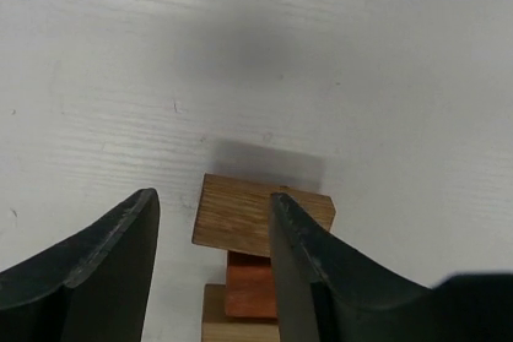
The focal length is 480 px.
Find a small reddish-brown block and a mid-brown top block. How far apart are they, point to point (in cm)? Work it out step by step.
Small reddish-brown block: pixel (250, 298), depth ≈ 22.5 cm
Mid-brown top block: pixel (231, 223), depth ≈ 21.0 cm
Offset in the image plane ≈ 3.9 cm
Depth offset = 22.5 - 21.0 = 1.5 cm
Distance = √(offset in the image plane² + depth offset²) = √(3.9² + 1.5²) = 4.2 cm
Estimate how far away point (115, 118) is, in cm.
22.4
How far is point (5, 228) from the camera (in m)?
0.25
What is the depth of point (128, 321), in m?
0.11
